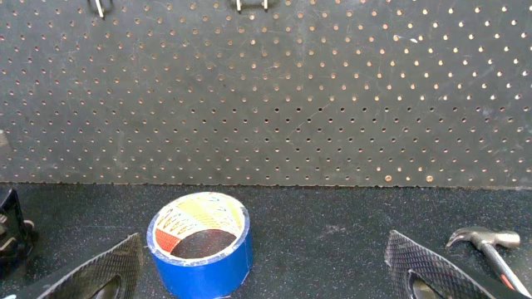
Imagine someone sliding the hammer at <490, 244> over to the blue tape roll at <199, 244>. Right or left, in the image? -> left
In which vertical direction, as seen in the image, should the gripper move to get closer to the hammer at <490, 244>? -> down
